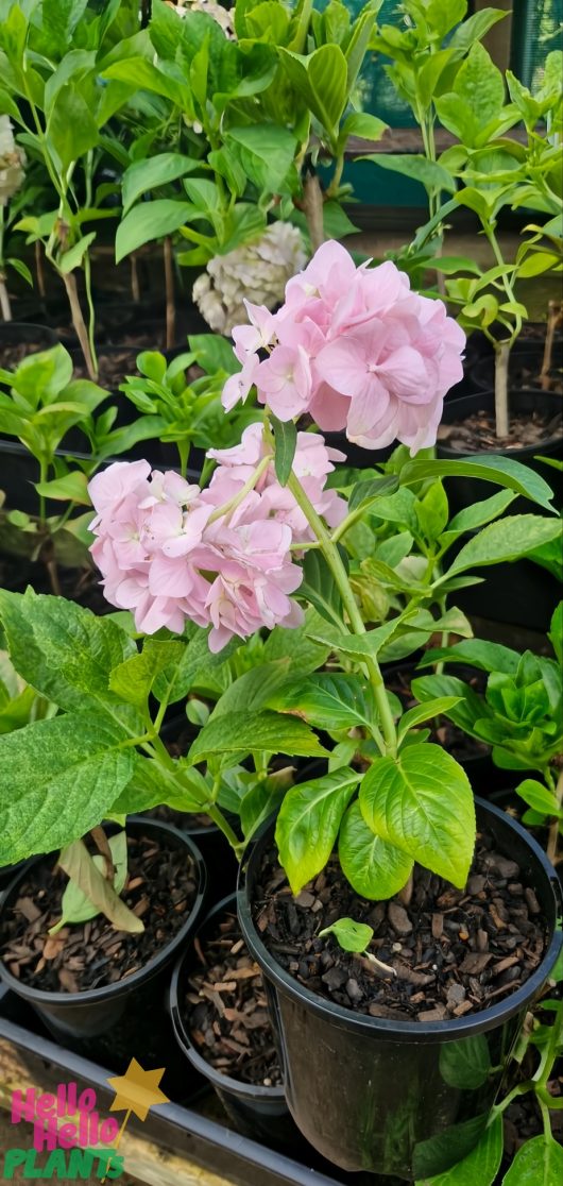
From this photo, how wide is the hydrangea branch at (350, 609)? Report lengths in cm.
~0.7 cm
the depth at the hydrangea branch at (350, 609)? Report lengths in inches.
~27.5 in
